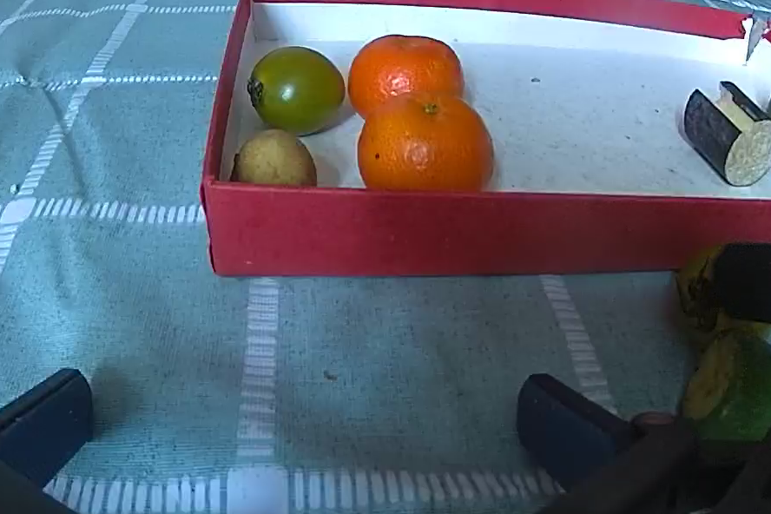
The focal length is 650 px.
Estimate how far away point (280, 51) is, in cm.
23.9
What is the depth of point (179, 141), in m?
0.253
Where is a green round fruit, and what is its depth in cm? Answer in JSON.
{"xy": [296, 91], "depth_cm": 23.3}
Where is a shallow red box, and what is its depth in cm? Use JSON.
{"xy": [446, 230], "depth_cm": 17.5}
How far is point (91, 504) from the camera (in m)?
0.130
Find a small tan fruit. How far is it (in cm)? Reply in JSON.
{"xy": [274, 161], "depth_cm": 19.1}
